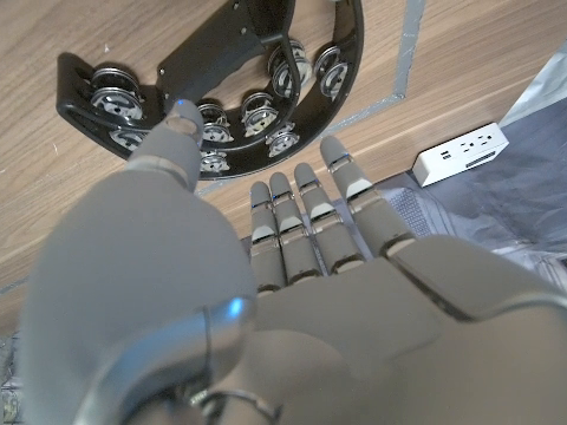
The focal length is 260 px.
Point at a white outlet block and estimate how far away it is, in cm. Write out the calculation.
Location: (462, 149)
Endpoints: (453, 139), (466, 170)
Span in the image = √((466 - 453)² + (170 - 139)²) = 34 px
Real span ≈ 6.7 cm
Distance from the camera = focal length × real span / span in the image = 260 × 6.7 / 34 = 51.2 cm
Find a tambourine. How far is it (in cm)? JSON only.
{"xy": [240, 82], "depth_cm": 25.5}
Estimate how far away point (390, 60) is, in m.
0.287
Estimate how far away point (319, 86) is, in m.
0.260
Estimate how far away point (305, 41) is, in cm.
23.8
